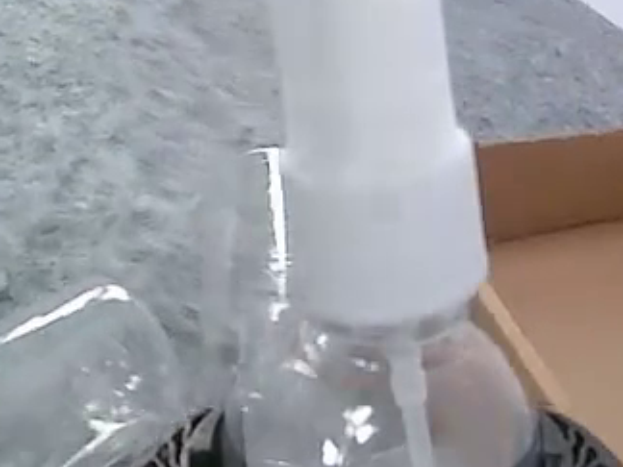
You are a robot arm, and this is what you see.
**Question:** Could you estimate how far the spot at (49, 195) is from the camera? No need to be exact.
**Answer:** approx. 28 cm

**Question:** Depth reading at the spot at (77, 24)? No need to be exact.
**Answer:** approx. 36 cm

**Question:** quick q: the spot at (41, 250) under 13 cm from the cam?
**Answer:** nope

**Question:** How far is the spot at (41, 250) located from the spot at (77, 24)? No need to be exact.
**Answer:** approx. 14 cm

